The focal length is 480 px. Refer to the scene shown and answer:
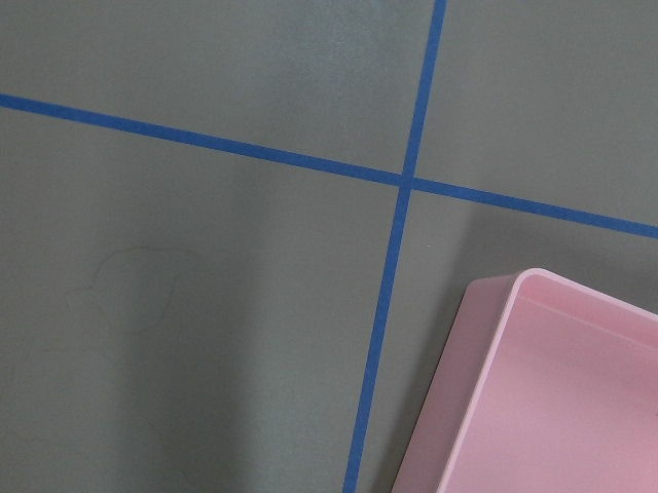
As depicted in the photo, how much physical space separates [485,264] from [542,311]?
61 millimetres

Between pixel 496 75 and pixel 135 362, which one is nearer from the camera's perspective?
pixel 135 362

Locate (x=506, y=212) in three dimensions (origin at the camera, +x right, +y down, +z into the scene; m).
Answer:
(0.147, -0.028, 0.397)

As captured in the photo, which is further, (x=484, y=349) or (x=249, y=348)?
(x=249, y=348)

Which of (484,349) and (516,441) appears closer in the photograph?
(484,349)

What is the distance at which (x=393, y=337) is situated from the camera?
0.39 m

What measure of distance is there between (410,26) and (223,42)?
15.5 cm

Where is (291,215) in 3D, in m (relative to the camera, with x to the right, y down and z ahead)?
(-0.031, -0.024, 0.386)

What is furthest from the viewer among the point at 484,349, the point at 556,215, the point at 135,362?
the point at 556,215

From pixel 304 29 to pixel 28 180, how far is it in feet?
0.83

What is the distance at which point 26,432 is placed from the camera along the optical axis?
1.210 feet

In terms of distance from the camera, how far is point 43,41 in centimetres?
37.7

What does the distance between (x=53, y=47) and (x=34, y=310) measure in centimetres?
20.9

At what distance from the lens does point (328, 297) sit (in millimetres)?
386

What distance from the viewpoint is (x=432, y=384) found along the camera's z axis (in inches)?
15.06

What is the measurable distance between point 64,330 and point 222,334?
123 millimetres

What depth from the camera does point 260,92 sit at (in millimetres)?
387

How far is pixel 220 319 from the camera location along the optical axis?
381 millimetres

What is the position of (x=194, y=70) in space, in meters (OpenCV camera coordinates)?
(-0.109, -0.141, 0.384)

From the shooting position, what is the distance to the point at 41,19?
37.7 centimetres

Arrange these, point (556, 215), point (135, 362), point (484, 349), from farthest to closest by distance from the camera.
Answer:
point (556, 215), point (135, 362), point (484, 349)

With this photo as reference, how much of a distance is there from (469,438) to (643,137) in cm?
29.5

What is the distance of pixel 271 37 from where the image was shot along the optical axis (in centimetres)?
38.9
